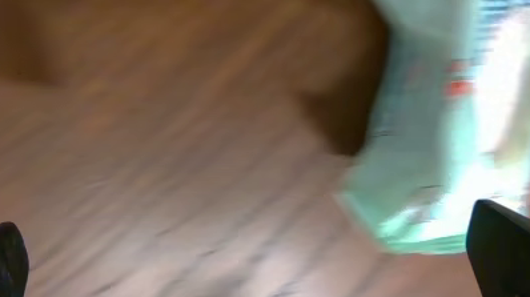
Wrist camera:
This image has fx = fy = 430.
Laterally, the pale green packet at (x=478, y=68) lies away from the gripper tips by 6 centimeters to the right.
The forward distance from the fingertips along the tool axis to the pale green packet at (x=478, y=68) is 3 centimeters.
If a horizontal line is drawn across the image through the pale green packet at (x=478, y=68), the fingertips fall below it.
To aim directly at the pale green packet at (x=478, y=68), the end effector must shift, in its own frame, up.
